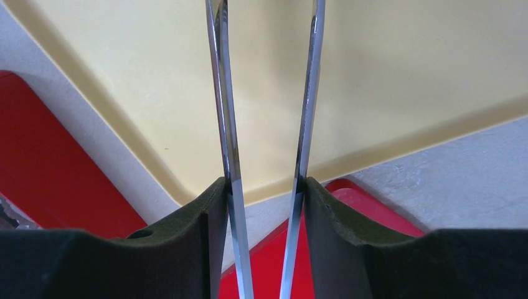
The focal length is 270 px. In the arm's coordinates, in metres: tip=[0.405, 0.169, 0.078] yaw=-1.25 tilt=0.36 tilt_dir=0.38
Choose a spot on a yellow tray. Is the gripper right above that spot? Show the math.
Yellow tray: at (424, 71)
Going straight down, the gripper lands at: (268, 132)
Error right in the picture ≈ 0.100 m
Error up in the picture ≈ 0.046 m
Picture right, in the arm's axes = (cos(yaw), sin(yaw)) = (cos(-1.25), sin(-1.25)) = (0.315, -0.949)
Picture up, in the arm's axes = (-sin(yaw), cos(yaw)) = (0.949, 0.315)
Move = error right × picture right + error up × picture up = 0.100 × (0.315, -0.949) + 0.046 × (0.949, 0.315) = (0.075, -0.080) m
Target = tip + move = (0.405, 0.169) + (0.075, -0.080) = (0.480, 0.089) m
Distance to move = √(0.075² + (-0.080)²) = 0.110 m
Lined up (within 0.02 m)? 0.110 ≥ 0.02, so no
